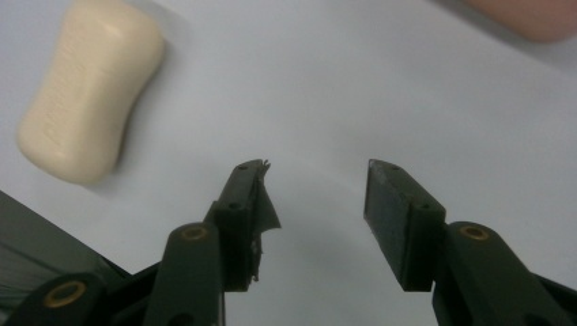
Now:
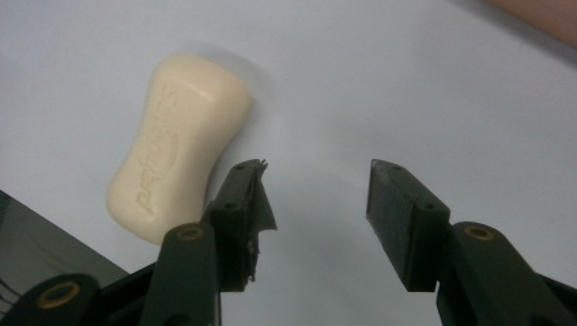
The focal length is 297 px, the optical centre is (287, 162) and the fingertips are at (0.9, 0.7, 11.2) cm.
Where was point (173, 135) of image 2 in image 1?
[81, 67]
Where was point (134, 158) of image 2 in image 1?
[43, 91]
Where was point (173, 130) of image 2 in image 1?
[82, 63]
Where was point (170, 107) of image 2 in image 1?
[80, 41]
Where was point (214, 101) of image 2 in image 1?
[123, 36]
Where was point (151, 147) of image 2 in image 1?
[60, 80]
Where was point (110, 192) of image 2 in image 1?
[20, 126]
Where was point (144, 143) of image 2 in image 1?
[54, 76]
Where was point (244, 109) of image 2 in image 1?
[157, 49]
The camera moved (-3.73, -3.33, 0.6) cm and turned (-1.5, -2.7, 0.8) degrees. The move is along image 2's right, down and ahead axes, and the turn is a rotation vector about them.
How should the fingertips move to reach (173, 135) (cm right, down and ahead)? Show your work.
Match in image 1: (81, 67)
Lens distortion: small
Corrected for the turn = (81, 67) rotated by (1.5, 2.7, -0.8) degrees = (98, 64)
Disparity in x = 98 - 173 = -75 px
Pixels from centre = 98 - 287 = -189 px
Depth = (focal length * move right - pixels from centre * move ahead) / disparity = (297 * (-3.73) - (-189) * 0.6) / (-75) = (-1107.81 - (-113.4)) / (-75) = -994.41 / (-75) = 13.3 cm
Right of the camera = (x - centre x) * depth / focal length = (173 - 287) * 13.3 / 297 = -5.1 cm
Down from the camera = (y - centre y) * depth / focal length = (135 - 162) * 13.3 / 297 = -1.2 cm
Offset = (right, down, depth) - fingertips = (-5.1, -1.2, 13.3) - (0.9, 0.7, 11.2) = (-6.0, -1.9, 2.1) cm
Is that point where the fingertips would close? no
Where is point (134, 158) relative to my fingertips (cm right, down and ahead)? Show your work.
Match in image 1: (43, 91)
Lens distortion: small
Corrected for the turn = (43, 91) rotated by (1.5, 2.7, -0.8) degrees = (63, 89)
Disparity in x = 63 - 134 = -71 px
Pixels from centre = 63 - 287 = -224 px
Depth = (focal length * move right - pixels from centre * move ahead) / disparity = (297 * (-3.73) - (-224) * 0.6) / (-71) = (-1107.81 - (-134.4)) / (-71) = -973.41 / (-71) = 13.7 cm
Right of the camera = (x - centre x) * depth / focal length = (134 - 287) * 13.7 / 297 = -7.1 cm
Down from the camera = (y - centre y) * depth / focal length = (158 - 162) * 13.7 / 297 = -0.2 cm
Offset = (right, down, depth) - fingertips = (-7.1, -0.2, 13.7) - (0.9, 0.7, 11.2) = (-8.0, -0.9, 2.5) cm
Is that point where the fingertips would close? no
